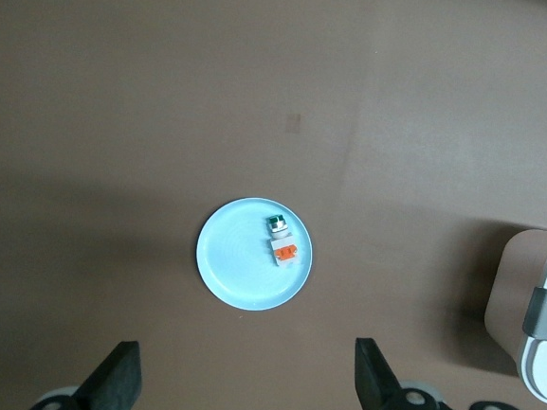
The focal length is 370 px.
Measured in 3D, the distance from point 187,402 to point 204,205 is 34.8 centimetres.
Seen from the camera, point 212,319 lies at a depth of 61.2 centimetres.
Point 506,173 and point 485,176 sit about 3.4 centimetres from each other.
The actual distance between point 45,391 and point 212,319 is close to 32.1 centimetres.
